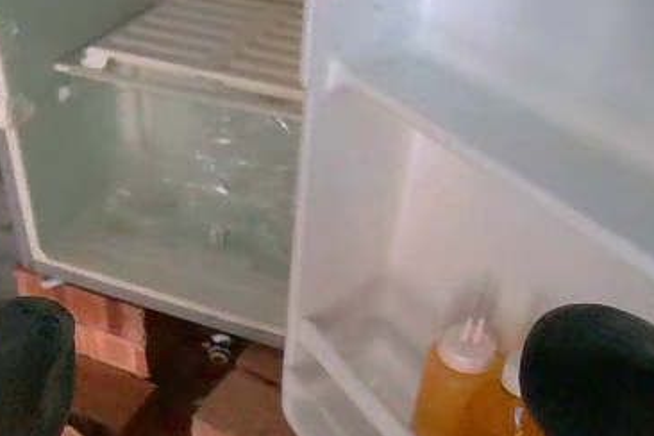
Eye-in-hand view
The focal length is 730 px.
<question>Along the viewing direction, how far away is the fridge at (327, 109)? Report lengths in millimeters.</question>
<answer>About 481 mm from the camera.</answer>
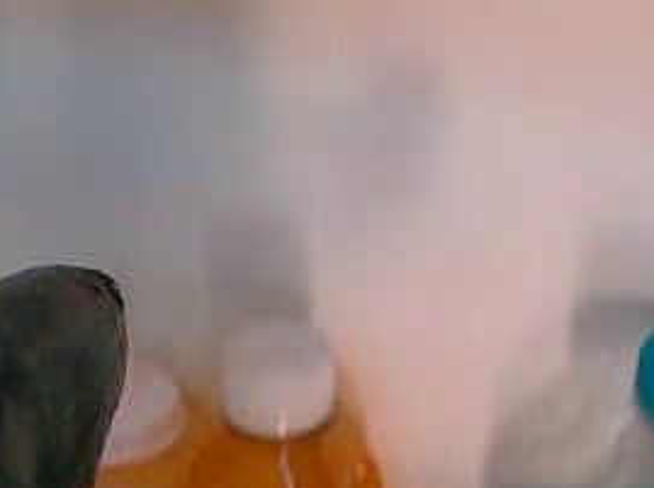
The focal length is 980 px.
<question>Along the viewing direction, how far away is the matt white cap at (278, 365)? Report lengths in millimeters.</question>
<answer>About 249 mm from the camera.</answer>
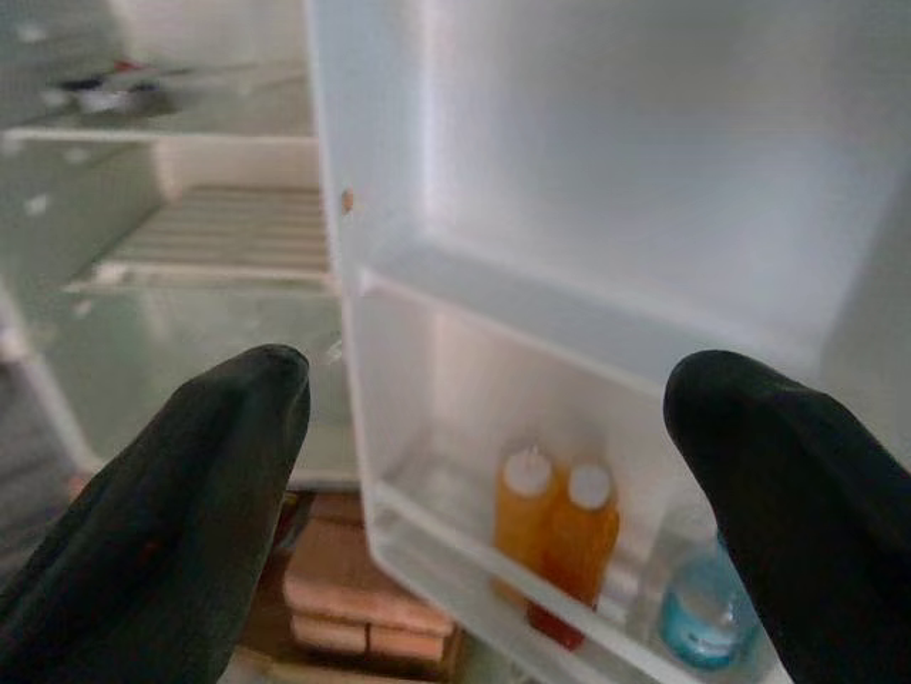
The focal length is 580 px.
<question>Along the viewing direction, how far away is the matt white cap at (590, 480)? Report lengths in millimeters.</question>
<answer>About 446 mm from the camera.</answer>
